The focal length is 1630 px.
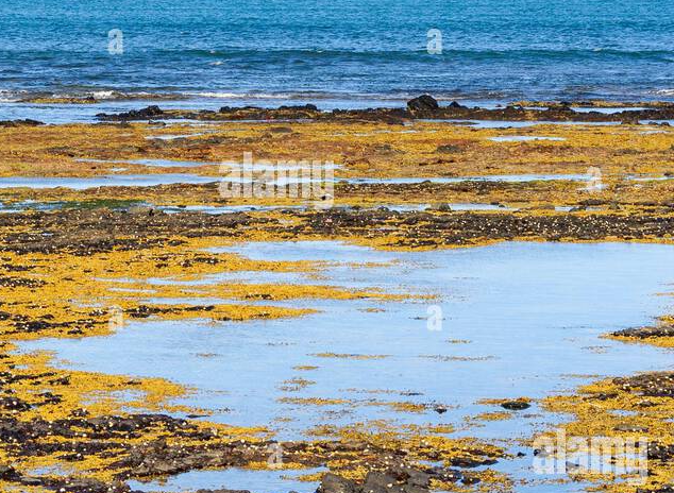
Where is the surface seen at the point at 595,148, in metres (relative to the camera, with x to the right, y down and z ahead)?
(6.57, -2.50, 41.72)

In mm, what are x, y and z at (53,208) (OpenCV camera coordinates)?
(-5178, -689, 29682)

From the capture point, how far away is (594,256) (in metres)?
24.0

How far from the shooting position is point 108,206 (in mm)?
30171

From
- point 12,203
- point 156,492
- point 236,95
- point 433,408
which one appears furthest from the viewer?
point 236,95

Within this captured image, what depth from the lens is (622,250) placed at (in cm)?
2465

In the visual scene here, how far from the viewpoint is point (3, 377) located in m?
15.6

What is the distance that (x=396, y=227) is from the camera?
26.9 metres

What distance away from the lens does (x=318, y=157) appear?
3930cm

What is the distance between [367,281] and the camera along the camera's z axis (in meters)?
21.7

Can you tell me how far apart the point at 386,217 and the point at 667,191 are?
6862mm

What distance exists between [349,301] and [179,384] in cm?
496

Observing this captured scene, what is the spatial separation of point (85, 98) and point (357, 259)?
41.5 m

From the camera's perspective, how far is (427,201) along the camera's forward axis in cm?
3106

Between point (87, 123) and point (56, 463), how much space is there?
37970 millimetres

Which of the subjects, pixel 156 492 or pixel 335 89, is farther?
pixel 335 89

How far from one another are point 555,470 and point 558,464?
166 millimetres

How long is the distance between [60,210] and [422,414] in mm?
15808

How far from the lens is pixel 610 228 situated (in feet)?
87.5

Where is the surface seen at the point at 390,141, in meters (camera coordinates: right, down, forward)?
(1.42, -2.77, 43.31)

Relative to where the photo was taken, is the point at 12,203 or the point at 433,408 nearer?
the point at 433,408

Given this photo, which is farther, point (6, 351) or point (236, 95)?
point (236, 95)

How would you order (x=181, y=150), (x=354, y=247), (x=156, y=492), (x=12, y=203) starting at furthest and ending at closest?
(x=181, y=150) > (x=12, y=203) > (x=354, y=247) > (x=156, y=492)
